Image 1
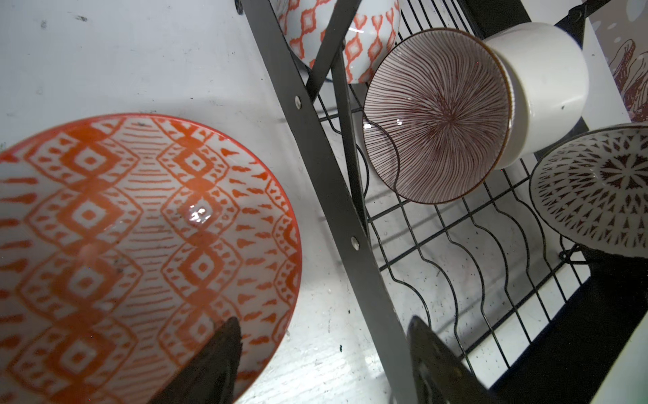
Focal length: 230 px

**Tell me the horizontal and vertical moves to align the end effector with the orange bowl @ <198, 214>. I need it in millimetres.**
72 mm left, then 19 mm up

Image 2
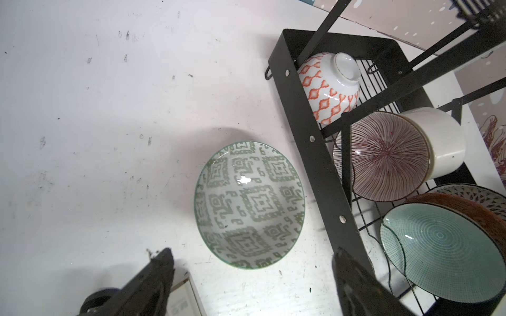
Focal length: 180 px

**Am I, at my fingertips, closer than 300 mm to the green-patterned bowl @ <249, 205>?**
yes

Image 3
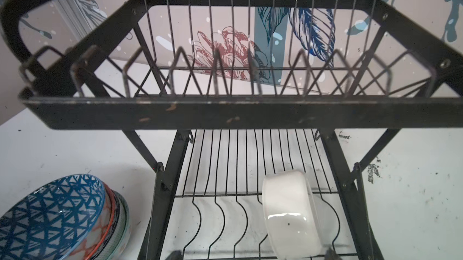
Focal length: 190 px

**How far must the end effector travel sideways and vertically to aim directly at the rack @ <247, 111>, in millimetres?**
1 mm left, then 62 mm up

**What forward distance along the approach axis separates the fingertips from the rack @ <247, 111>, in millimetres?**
35 mm

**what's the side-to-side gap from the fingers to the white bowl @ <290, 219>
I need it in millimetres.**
43 mm right

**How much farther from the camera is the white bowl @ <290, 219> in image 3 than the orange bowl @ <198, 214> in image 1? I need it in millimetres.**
70 mm

